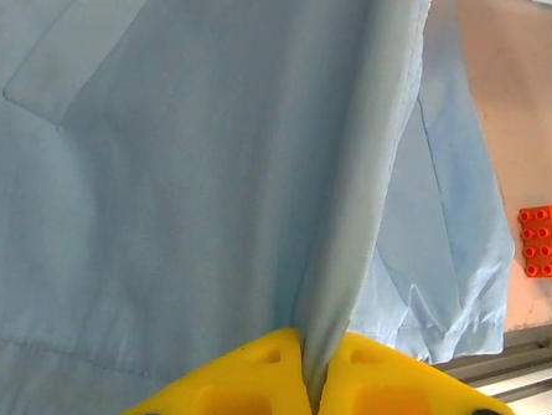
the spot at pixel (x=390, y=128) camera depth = 9 centimetres
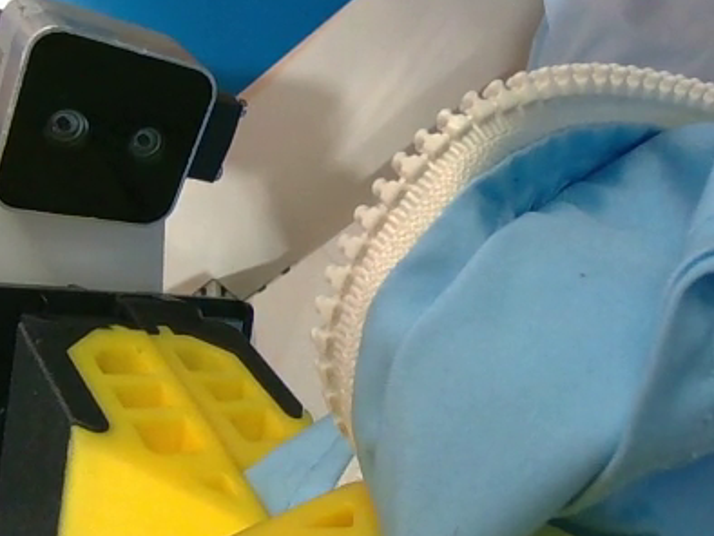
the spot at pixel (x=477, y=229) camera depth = 8 centimetres
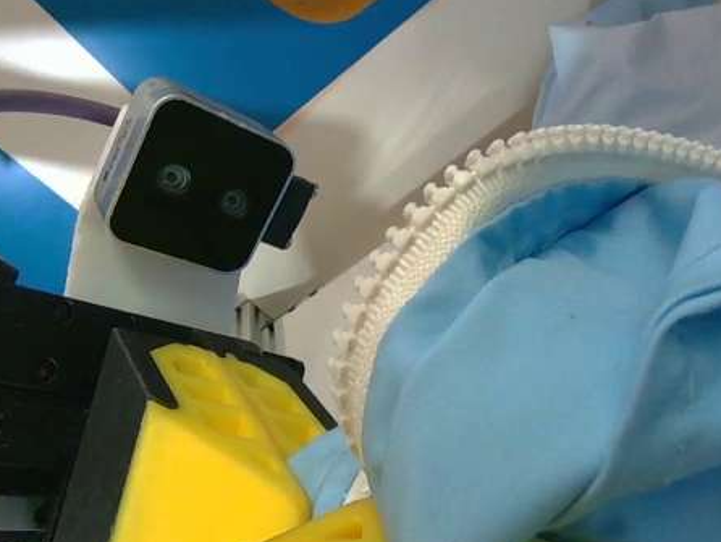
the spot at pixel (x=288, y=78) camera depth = 60 centimetres
